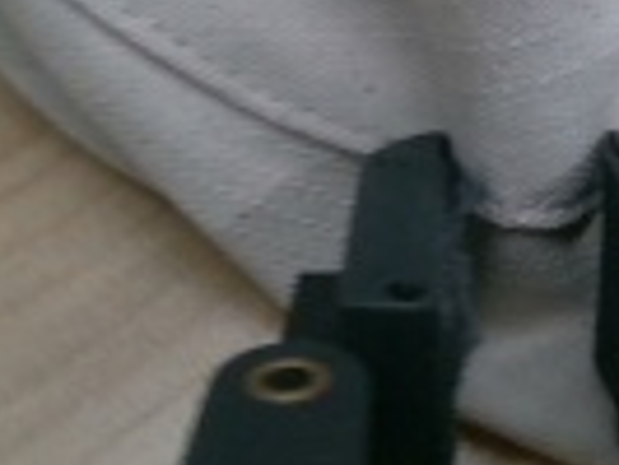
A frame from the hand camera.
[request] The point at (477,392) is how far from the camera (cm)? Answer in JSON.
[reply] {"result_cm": 9.0}
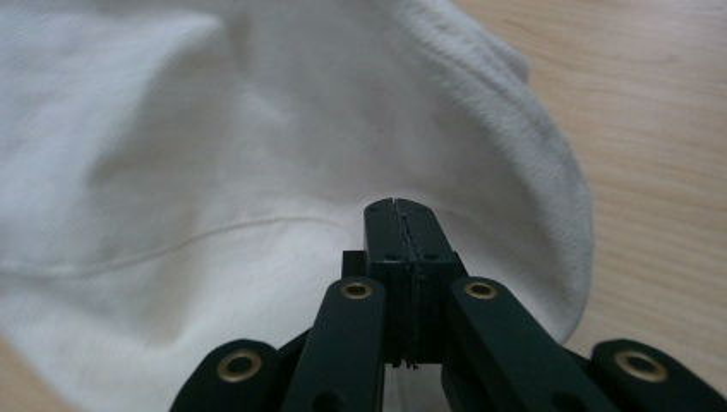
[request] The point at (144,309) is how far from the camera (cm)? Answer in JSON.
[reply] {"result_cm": 12.6}
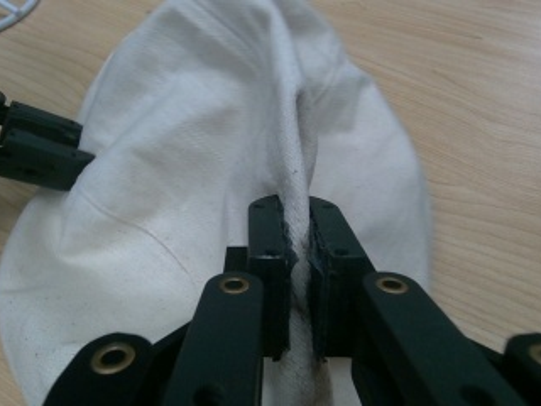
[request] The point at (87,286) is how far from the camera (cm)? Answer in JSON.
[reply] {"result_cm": 16.4}
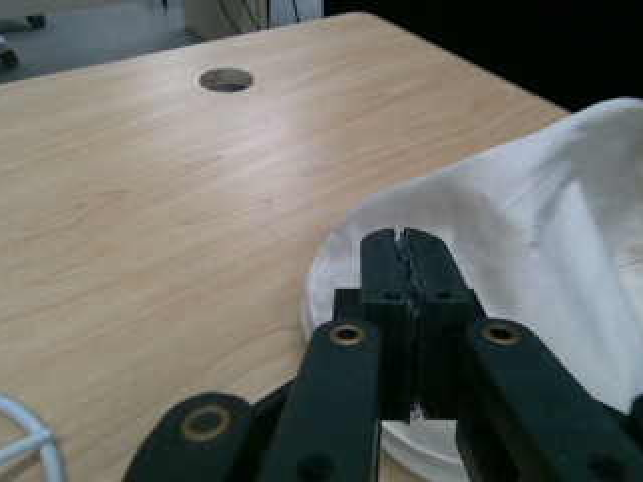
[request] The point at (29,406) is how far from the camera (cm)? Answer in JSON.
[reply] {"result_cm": 19.7}
